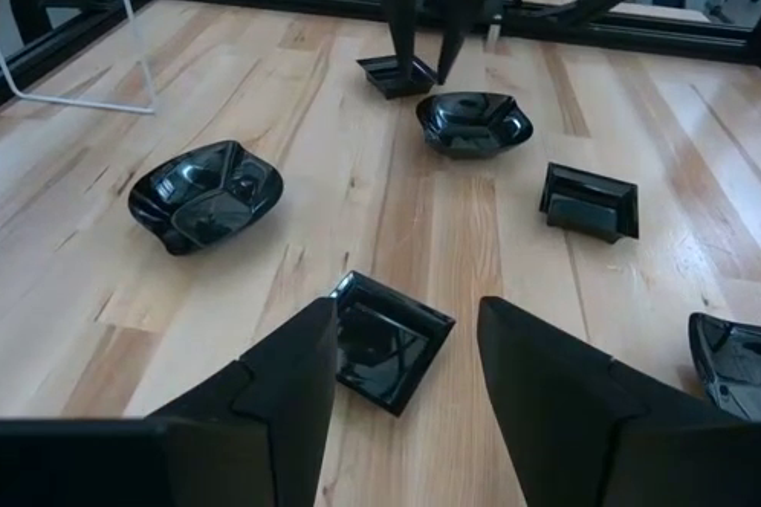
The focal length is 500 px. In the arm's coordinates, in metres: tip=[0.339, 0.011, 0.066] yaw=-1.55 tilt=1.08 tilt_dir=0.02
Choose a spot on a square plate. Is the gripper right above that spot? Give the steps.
Square plate: at (390, 339)
Spot straight below the gripper: (391, 486)
Gap right in the image ≈ 0.001 m
Gap up in the image ≈ 0.068 m
Image right, in the arm's axes = (cos(yaw), sin(yaw)) = (cos(-1.55), sin(-1.55)) = (0.021, -1.000)
Image up, in the arm's axes = (-sin(yaw), cos(yaw)) = (1.000, 0.021)
Move = gap right · image right + gap up · image up = 0.001 · (0.021, -1.000) + 0.068 · (1.000, 0.021) = (0.068, 0.000) m
New position = tip + move = (0.339, 0.011) + (0.068, 0.000) = (0.407, 0.011) m
Length of the move = √(0.068² + 0.000²) = 0.068 m
Lined up (within 0.02 m)? 0.068 ≥ 0.02, so no
